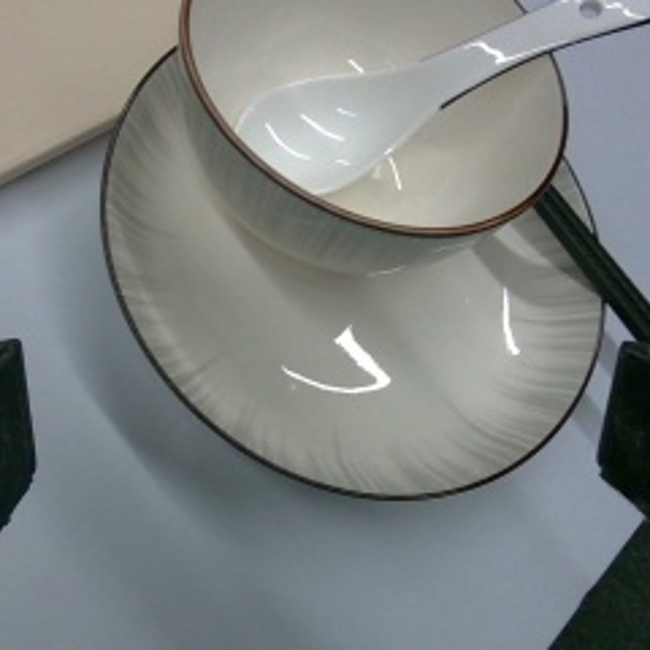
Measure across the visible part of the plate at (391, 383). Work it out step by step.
True size ≈ 16.5 cm
Opposite edges: (104, 207), (567, 413)
Size in the image = √((567 − 104)² + (413 − 207)²) = 507 px
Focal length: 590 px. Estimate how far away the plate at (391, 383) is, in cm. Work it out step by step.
Distance from the camera = focal length × true size ÷ size in the image = 590 × 16.5 ÷ 507 = 19.2 cm
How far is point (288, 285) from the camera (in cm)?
20.9
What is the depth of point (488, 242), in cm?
23.6
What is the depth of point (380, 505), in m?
0.200
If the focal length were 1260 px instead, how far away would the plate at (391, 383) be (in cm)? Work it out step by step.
Distance from the camera = focal length × true size ÷ size in the image = 1260 × 16.5 ÷ 507 = 41.0 cm
